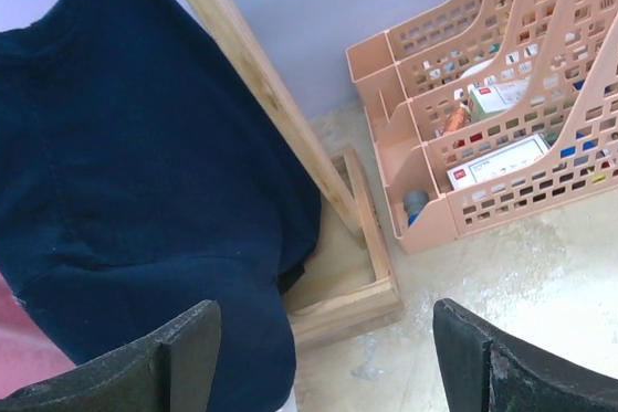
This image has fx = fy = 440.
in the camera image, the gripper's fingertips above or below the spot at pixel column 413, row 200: below
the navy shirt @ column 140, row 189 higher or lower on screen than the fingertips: higher
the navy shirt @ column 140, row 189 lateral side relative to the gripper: left
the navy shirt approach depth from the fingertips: 143mm
